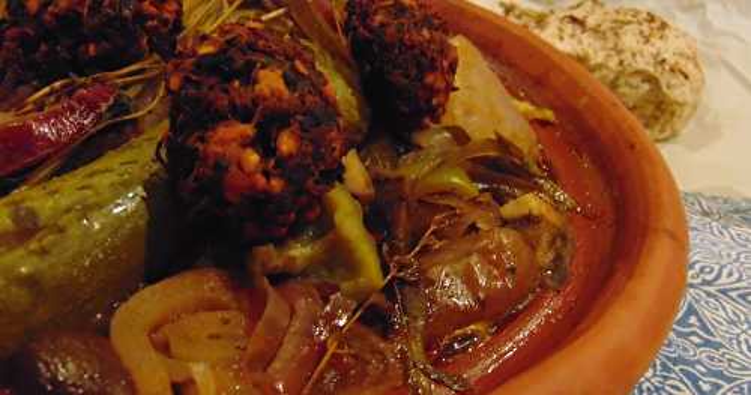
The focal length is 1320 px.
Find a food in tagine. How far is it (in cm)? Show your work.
Position in the image: (253, 131)
Edge pixels: (227, 24), (278, 239)
Size in the image = sqrt((278 - 227)**2 + (239 - 24)**2) = 221 px
True size ~ 6.0 cm
Depth = focal length * true size / size in the image = 1320 * 6.0 / 221 = 35.8 cm
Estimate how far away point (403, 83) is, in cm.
42.3
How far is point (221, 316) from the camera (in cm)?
36.9
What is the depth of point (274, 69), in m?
0.363
